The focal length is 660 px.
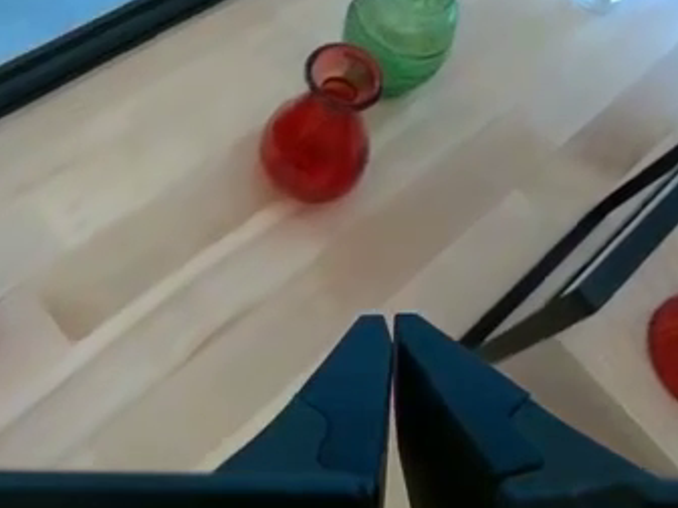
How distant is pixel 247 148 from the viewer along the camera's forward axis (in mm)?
429

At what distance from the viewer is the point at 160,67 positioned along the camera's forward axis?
43.7 cm

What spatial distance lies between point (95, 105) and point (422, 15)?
8.51 inches

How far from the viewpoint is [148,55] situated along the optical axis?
43.8cm

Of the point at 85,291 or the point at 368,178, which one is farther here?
the point at 368,178

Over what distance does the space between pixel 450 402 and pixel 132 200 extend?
35.6cm

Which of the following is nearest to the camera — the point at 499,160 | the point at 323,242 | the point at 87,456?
the point at 87,456

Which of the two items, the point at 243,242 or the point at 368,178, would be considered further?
the point at 368,178

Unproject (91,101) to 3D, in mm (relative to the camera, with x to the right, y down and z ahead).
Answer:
(-161, -99, 416)

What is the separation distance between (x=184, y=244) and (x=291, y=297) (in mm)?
72

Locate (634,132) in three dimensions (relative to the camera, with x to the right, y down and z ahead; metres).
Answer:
(0.231, -0.096, 0.511)

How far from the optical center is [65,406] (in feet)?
1.138

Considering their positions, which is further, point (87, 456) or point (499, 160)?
point (499, 160)

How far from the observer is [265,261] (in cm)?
40.2

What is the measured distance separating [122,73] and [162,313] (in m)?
0.169

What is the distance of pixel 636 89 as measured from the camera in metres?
0.529

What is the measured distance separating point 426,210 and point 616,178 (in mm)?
159

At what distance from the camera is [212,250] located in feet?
1.302

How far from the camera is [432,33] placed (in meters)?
0.407

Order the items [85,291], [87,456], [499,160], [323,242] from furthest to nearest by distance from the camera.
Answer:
[499,160]
[323,242]
[85,291]
[87,456]

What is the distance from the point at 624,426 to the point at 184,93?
0.327 meters

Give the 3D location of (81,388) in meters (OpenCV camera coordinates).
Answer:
(-0.139, 0.072, 0.352)

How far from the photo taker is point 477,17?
520mm
